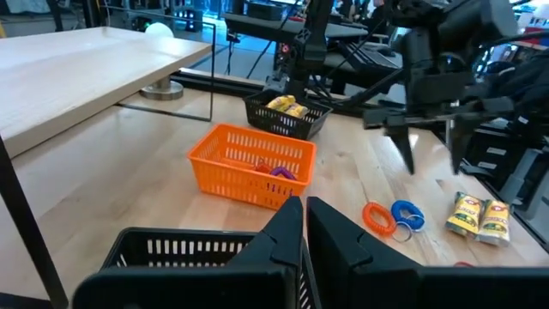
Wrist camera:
How far from the point at column 511, row 172 is the point at column 245, row 211?
a. 21 inches b. 30 inches c. 10 inches d. 14 inches
b
How far off is the point at column 383, row 83 from the point at column 338, row 106?
a. 12 inches b. 5 inches c. 18 inches d. 8 inches
b
Which sits in front relative to the camera, the point at column 379, row 84 or the point at column 245, row 211?
a. the point at column 379, row 84 b. the point at column 245, row 211
b
